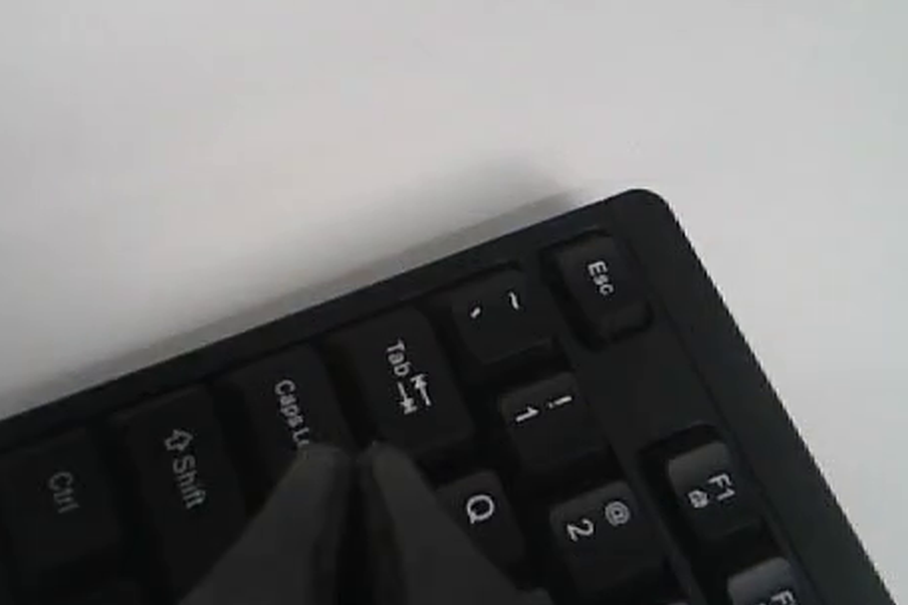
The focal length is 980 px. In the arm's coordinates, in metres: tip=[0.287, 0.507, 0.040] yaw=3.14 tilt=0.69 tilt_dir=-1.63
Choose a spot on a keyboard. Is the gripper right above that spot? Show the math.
Keyboard: at (564, 371)
Spot straight below the gripper: (327, 584)
Error right in the picture: about 0.037 m
Error up in the picture: about 0.033 m
Picture right, in the arm's axes = (cos(yaw), sin(yaw)) = (cos(3.14), sin(3.14)) = (-1.000, 0.002)
Picture up, in the arm's axes = (-sin(yaw), cos(yaw)) = (-0.002, -1.000)
Move = error right * picture right + error up * picture up = 0.037 * (-1.000, 0.002) + 0.033 * (-0.002, -1.000) = (-0.037, -0.033) m
Goal = tip + move = (0.287, 0.507) + (-0.037, -0.033) = (0.250, 0.474) m
Length of the move = sqrt((-0.037)^2 + (-0.033)^2) = 0.050 m
Lined up (within 0.02 m)? 0.050 >= 0.02, so no
